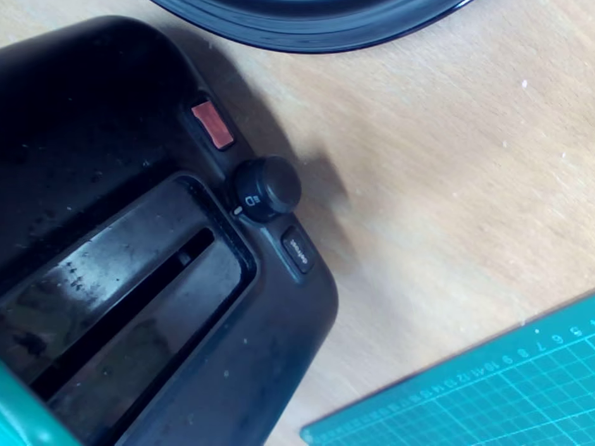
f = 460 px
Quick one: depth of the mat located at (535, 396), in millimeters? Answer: 358
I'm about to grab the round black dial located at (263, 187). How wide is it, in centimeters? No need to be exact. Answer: 4
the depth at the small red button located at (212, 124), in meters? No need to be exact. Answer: 0.26
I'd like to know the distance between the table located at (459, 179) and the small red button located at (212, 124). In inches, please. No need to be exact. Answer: 6
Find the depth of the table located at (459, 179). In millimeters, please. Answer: 284
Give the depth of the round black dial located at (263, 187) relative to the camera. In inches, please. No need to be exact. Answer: 10
